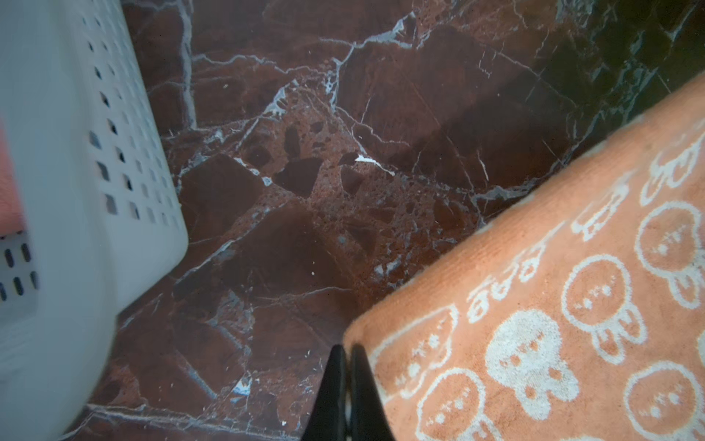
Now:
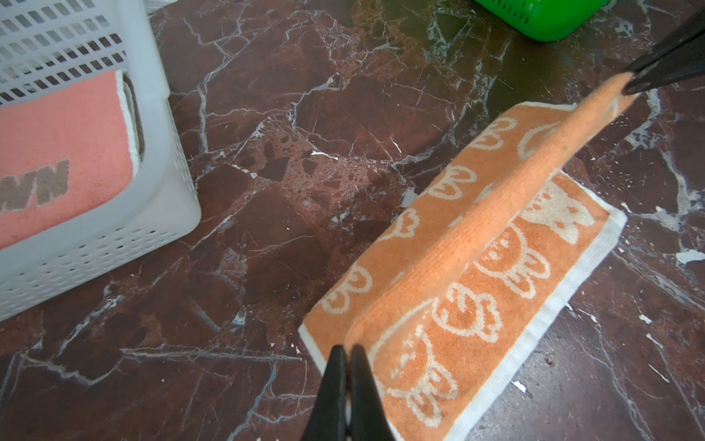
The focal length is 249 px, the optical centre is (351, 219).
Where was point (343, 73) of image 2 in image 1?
[422, 16]
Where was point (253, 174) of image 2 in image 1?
[267, 180]
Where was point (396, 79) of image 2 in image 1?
[503, 45]
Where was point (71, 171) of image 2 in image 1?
out of view
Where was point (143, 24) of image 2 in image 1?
out of view
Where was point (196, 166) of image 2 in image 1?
[179, 150]
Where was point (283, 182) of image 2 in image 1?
[311, 199]
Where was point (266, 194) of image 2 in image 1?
[284, 216]
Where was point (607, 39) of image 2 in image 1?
out of view
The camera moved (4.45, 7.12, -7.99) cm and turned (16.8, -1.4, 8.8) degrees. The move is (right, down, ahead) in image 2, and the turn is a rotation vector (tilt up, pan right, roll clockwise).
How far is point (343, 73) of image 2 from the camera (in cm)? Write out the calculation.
In image 1: (422, 16)
Lens distortion: small, but non-square pixels can throw off triangulation
Depth ≈ 27.6 cm
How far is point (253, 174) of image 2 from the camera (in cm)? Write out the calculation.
In image 1: (267, 180)
Lens distortion: small
With the camera's turn undone = (267, 180) rotated by (-16.8, 1.4, -8.8) degrees = (274, 266)
Shift in y = 266 − 174 = 92 px
Pixels from centre = 266 − 219 = 47 px
Depth = (focal length × move down − pixels from centre × move ahead) ÷ shift = (249 × 7.12 − 47 × (-7.99)) ÷ 92 = (1772.88 − (-375.53)) ÷ 92 = 2148.41 ÷ 92 = 23.4 cm
